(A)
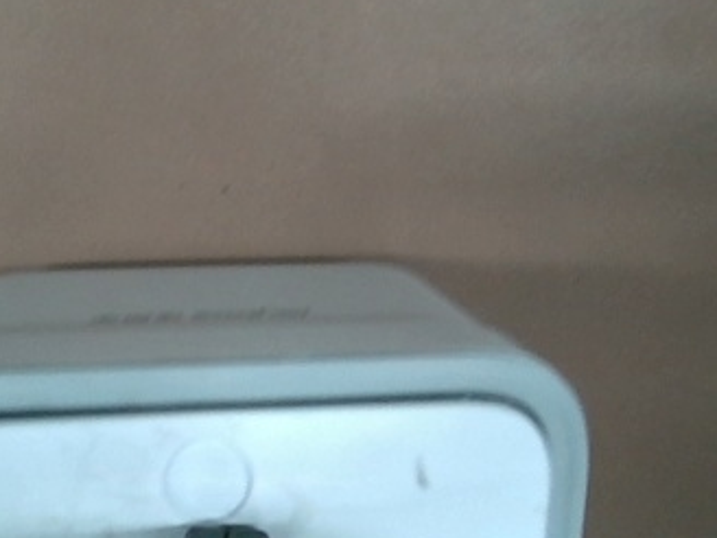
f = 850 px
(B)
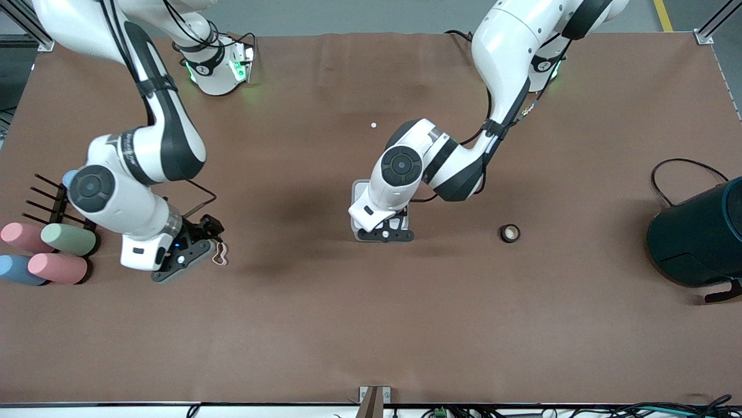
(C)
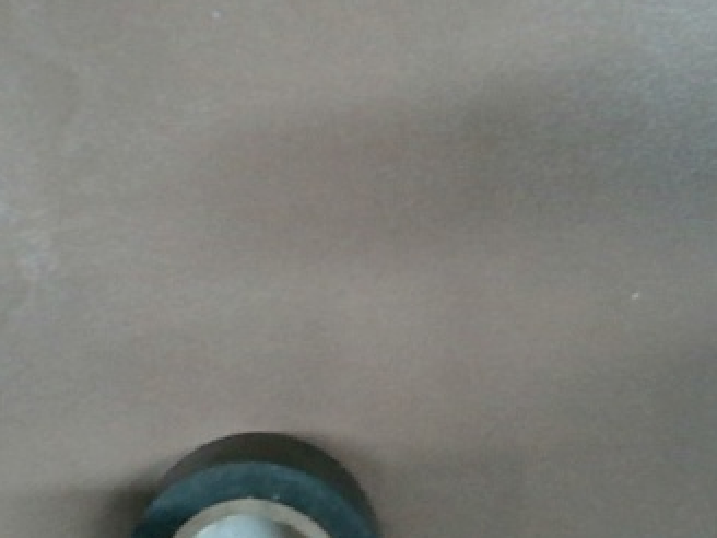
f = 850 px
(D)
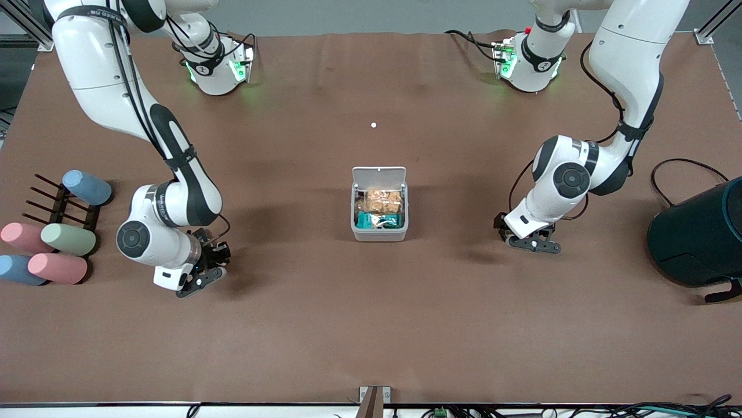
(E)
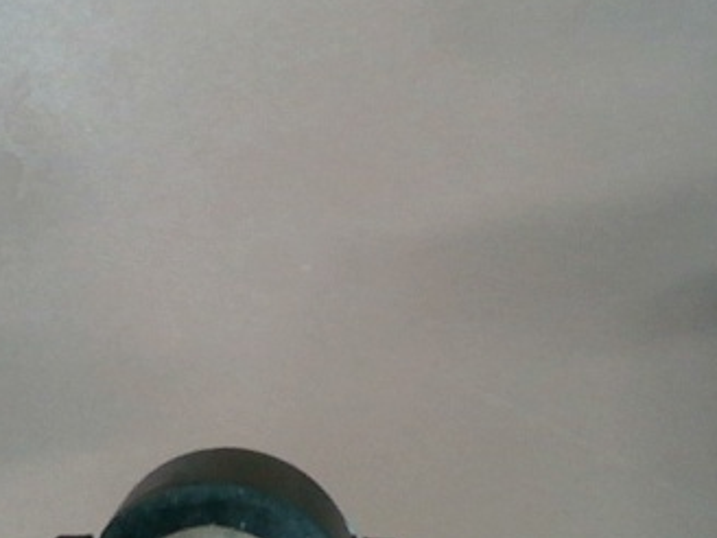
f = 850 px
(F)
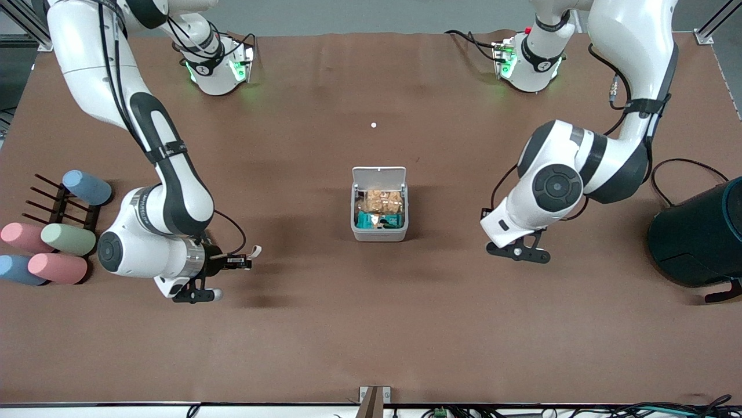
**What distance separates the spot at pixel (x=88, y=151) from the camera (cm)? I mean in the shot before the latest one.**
31.9

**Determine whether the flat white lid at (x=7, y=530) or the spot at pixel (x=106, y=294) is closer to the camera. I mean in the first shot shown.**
flat white lid at (x=7, y=530)

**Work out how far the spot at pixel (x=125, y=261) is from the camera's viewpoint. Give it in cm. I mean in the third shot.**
16.7

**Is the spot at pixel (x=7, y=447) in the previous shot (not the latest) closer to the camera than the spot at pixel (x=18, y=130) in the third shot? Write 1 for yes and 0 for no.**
0

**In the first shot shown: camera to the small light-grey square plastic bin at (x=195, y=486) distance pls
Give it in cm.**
14.9

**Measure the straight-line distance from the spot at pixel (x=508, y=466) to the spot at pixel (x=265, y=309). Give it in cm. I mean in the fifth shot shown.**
12.1

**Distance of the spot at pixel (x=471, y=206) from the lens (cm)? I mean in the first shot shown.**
27.6

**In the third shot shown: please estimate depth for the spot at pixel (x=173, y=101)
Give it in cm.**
16.4

